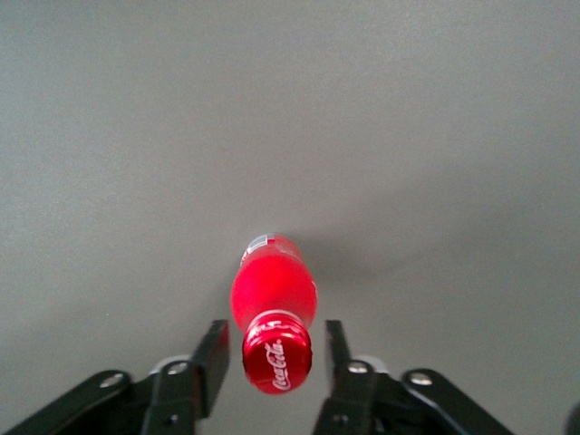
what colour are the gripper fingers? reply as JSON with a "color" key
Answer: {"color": "black"}
For my depth test, please say which of pixel x=308, y=64 and the coke bottle at x=275, y=295 is the farther object.
Answer: pixel x=308, y=64
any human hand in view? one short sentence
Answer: No, there's no human hand in view.
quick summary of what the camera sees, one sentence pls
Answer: A small red Coca-Cola bottle is on a plain grey surface, with the two gripper fingers reaching in from the bottom of the frame.
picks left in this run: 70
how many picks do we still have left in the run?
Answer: 70 picks
Estimate the true distance between pixel x=63, y=166 and pixel x=142, y=232. Measure in centimeters. Digits only.
Answer: 8.2
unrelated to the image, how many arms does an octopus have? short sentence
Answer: An octopus has eight arms.
Estimate the real-world distance between pixel x=292, y=135 and the coke bottle at x=275, y=295. Measure in centimeters. Digits only.
Answer: 17.3
